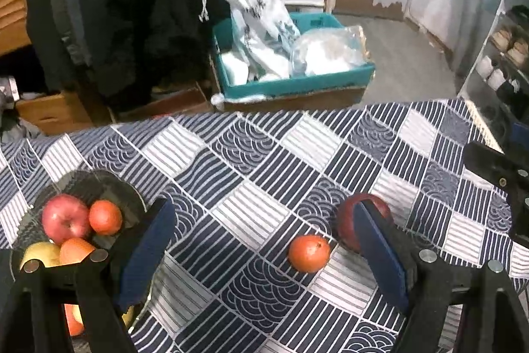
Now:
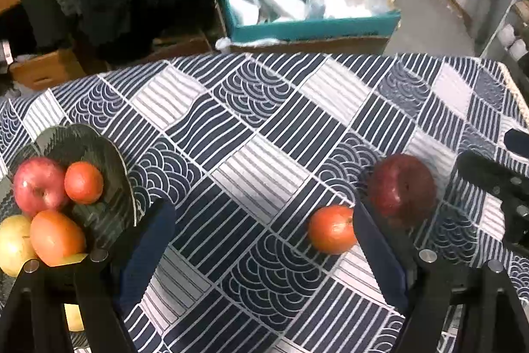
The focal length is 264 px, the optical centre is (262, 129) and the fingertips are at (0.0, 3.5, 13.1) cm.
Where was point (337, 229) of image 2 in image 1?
[313, 252]
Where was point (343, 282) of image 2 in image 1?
[318, 295]
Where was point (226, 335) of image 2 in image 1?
[225, 335]
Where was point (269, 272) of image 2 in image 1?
[258, 287]
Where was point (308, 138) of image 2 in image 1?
[288, 183]
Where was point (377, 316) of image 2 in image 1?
[348, 322]
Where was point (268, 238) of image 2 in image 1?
[257, 261]
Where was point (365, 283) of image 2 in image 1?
[337, 296]
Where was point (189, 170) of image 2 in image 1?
[194, 208]
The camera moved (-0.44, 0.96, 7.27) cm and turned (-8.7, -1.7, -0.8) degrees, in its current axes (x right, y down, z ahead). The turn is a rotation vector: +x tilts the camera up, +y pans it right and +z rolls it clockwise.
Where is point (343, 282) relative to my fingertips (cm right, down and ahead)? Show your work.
Match in image 1: (318, 295)
Lens distortion: too large to triangulate
Depth by eye ≈ 20.7 cm
Right of the camera ≈ 7.5 cm
Down from the camera ≈ 14.2 cm
Offset = (right, down, depth) − fingertips = (7.5, 14.2, 20.7) − (0.0, 3.5, 13.1) = (7.5, 10.7, 7.6) cm
Is that point where the fingertips would close? no
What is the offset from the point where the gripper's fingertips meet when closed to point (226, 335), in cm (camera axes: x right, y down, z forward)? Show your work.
Match in image 1: (225, 335)
Lens distortion: too large to triangulate
Depth by eye ≈ 16.6 cm
Right of the camera ≈ -3.0 cm
Down from the camera ≈ 16.8 cm
Offset = (right, down, depth) − fingertips = (-3.0, 16.8, 16.6) − (0.0, 3.5, 13.1) = (-3.0, 13.3, 3.5) cm
Is that point where the fingertips would close? no
